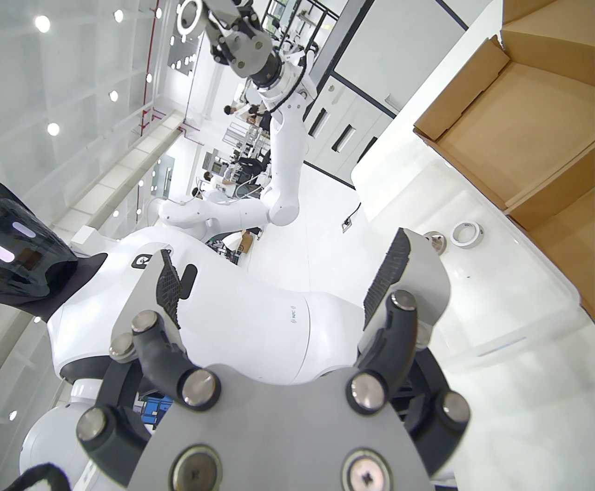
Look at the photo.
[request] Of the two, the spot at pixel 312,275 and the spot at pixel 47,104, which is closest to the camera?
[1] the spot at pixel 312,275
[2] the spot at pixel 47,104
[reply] 1
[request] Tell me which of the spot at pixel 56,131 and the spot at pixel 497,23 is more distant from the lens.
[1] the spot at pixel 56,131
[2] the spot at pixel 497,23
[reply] 1
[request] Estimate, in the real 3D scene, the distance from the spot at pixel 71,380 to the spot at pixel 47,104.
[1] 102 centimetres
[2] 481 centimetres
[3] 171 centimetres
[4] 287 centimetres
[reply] 2
